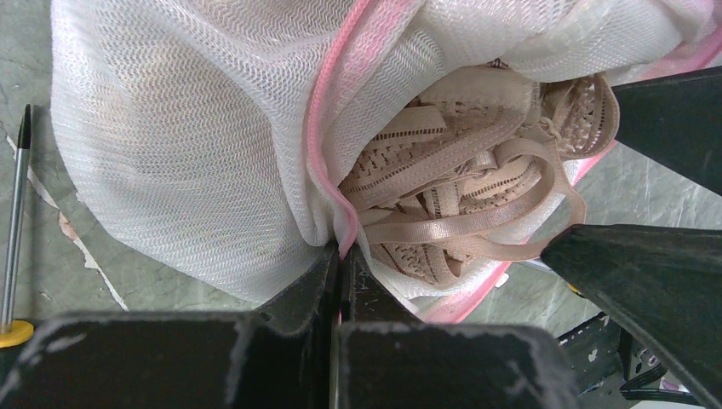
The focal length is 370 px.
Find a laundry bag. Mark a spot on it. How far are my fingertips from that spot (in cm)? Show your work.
Where the fingertips would meet: pixel (344, 250), depth ≈ 14.9 cm
Laundry bag: pixel (234, 104), depth ≈ 9.1 cm
Ahead = object depth − fingertip depth = 9.1 − 14.9 = -5.8 cm
Right of the fingertips ≈ -2.5 cm
Down from the fingertips ≈ -4.3 cm
Straight-line distance = √(ahead² + right² + down²) = √((-5.8)² + (-2.5)² + (-4.3)²) = 7.6 cm
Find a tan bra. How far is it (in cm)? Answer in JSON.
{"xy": [457, 170], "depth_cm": 12.1}
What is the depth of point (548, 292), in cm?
23.1
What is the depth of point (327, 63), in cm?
8.3
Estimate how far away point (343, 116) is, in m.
0.095
